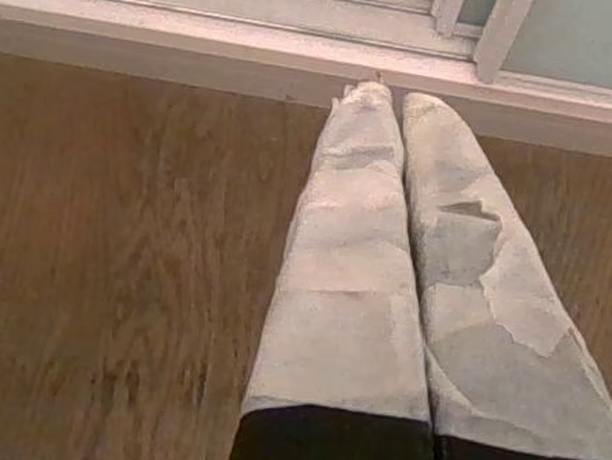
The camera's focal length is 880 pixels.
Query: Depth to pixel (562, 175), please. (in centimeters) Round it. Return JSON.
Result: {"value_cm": 81}
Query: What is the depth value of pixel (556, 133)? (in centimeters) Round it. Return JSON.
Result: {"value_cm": 80}
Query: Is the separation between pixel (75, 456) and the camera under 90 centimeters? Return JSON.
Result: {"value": true}
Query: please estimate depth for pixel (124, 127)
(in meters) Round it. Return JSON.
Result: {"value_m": 0.79}
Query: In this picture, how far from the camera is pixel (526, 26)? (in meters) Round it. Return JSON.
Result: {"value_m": 0.69}
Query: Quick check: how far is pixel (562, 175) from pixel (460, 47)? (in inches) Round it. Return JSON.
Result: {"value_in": 6}
